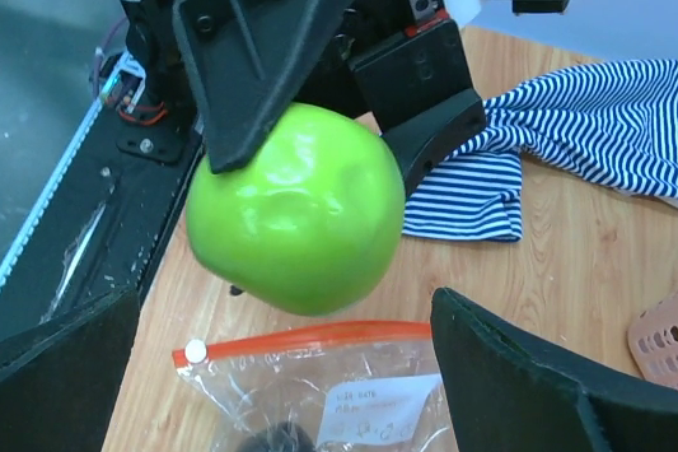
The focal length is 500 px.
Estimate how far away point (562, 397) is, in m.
0.076
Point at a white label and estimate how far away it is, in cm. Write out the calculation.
Location: (368, 411)
Edges: (377, 379), (382, 444)
Size in the image = √((382 - 377)² + (444 - 379)²) = 65 px
Actual size ≈ 4.7 cm
Distance from the camera = focal length · actual size / size in the image = 500 · 4.7 / 65 = 36.2 cm
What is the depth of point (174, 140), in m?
0.542
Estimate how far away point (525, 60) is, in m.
0.670
